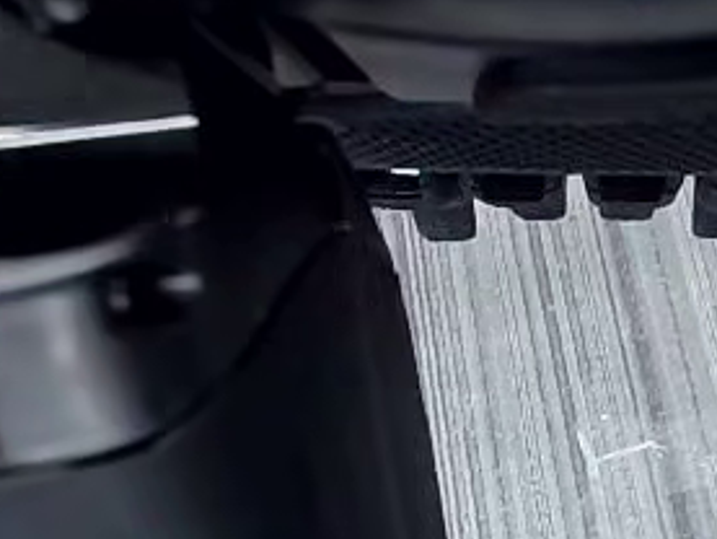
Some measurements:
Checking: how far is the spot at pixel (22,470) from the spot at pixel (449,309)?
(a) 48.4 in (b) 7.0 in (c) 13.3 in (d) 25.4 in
d
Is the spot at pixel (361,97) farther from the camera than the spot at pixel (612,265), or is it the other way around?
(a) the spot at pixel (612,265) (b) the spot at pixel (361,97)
a
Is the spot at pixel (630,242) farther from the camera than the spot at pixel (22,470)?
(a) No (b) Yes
b
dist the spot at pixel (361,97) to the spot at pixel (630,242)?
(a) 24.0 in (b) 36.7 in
a
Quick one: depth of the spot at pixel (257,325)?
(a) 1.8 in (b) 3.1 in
a
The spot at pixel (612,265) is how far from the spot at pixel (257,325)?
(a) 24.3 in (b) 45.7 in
a
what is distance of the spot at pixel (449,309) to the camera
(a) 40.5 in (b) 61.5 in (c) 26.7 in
c
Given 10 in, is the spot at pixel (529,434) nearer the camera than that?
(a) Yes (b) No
b
